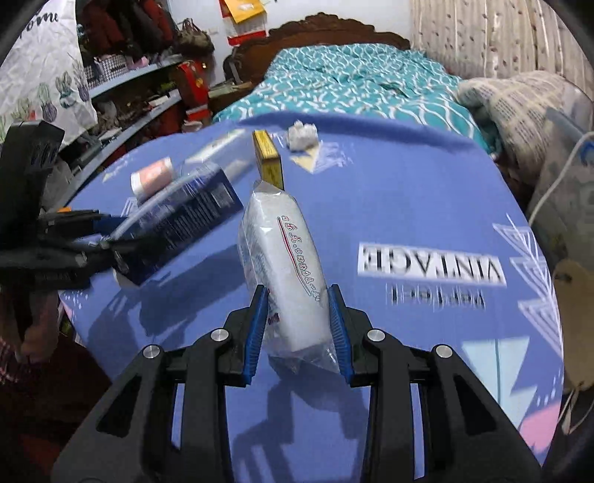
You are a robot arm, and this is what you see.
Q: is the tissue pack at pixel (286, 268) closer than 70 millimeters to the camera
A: no
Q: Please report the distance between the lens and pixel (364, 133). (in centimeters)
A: approx. 43.6 centimeters
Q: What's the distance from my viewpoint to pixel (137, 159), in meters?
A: approx. 0.528 meters
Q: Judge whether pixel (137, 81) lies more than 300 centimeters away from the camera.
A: no
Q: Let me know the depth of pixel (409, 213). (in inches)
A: approx. 9.6 inches
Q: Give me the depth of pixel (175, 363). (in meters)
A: approx. 0.063 meters
